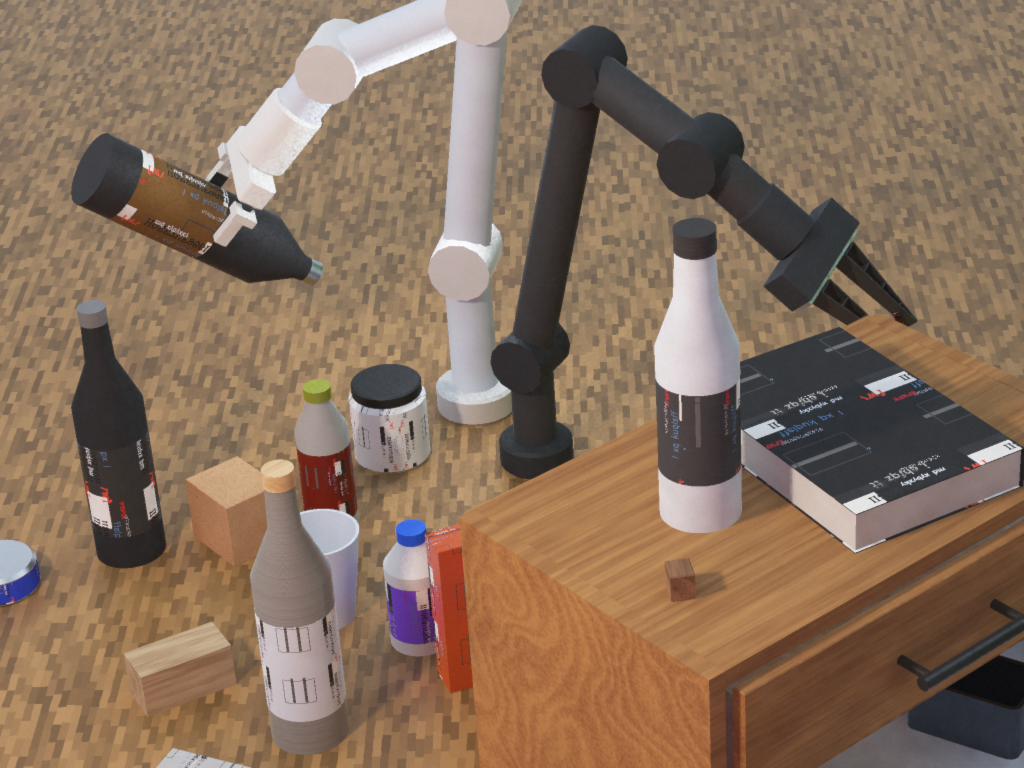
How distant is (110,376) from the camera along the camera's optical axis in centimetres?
248.4

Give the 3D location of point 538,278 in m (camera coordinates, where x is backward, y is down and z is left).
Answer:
(-2.560, -0.113, -0.028)

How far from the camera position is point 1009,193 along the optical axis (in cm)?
323.8

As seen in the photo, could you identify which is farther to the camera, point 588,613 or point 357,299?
point 357,299

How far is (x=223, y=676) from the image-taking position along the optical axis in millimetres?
2377

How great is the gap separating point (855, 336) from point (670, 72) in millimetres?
1764

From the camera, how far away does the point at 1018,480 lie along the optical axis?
5.733 ft

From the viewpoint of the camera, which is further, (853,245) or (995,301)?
(995,301)

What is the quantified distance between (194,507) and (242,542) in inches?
2.90

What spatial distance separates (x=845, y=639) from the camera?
1.634 meters

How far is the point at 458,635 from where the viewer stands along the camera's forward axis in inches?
91.59

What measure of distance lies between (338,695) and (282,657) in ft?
0.257

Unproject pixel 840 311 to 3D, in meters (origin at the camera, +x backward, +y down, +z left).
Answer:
(-2.364, -0.072, -0.325)

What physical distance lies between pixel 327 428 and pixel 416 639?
276mm

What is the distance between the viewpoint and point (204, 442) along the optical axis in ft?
9.177

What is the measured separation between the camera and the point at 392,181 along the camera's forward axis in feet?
11.102

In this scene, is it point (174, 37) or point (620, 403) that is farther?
point (174, 37)
